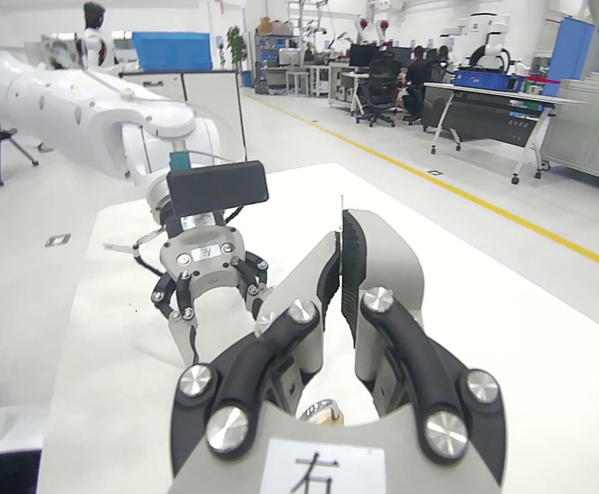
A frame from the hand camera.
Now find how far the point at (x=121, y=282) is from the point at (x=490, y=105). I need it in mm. 3613
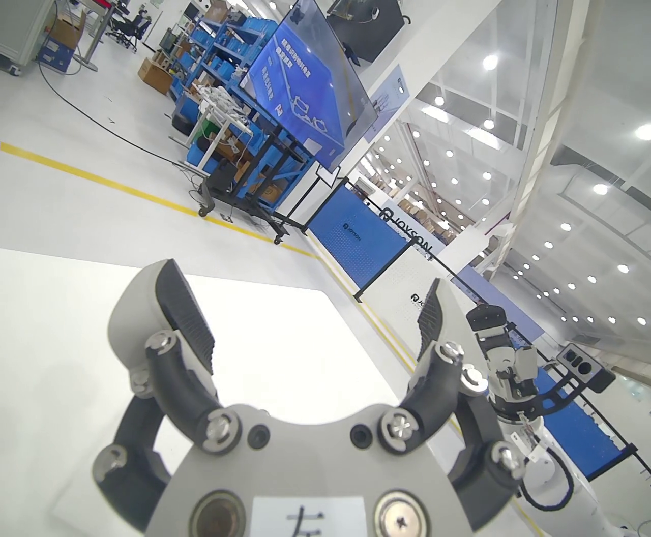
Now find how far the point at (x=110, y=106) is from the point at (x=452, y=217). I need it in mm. 7381
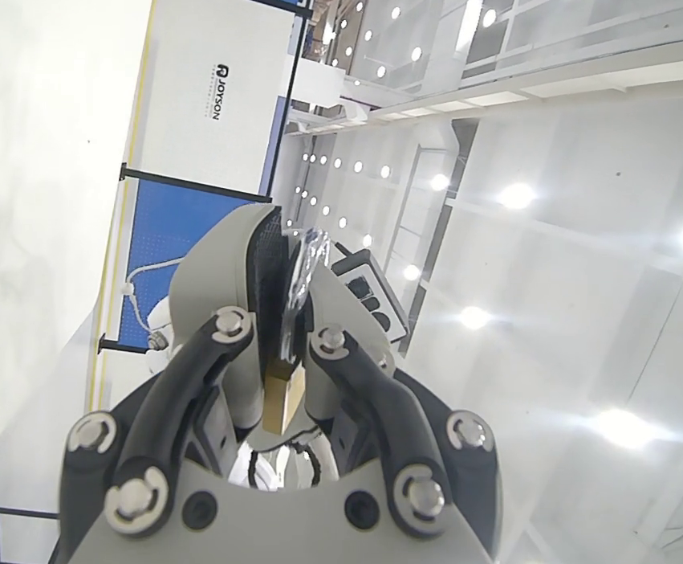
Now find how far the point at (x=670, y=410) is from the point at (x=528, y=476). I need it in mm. 1762
